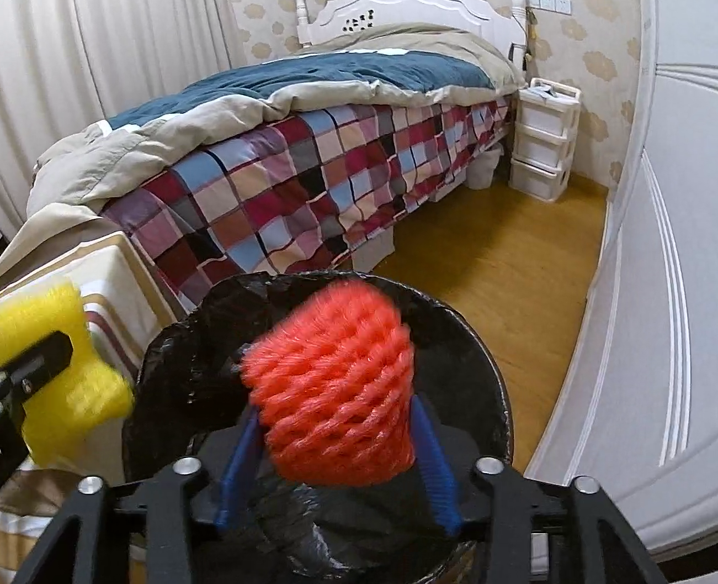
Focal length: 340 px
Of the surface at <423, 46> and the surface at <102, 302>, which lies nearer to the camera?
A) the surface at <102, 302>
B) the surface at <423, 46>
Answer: A) the surface at <102, 302>
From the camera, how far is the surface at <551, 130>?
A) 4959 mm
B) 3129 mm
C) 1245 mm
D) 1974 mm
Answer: C) 1245 mm
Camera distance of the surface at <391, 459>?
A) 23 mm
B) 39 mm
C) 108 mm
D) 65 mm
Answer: C) 108 mm
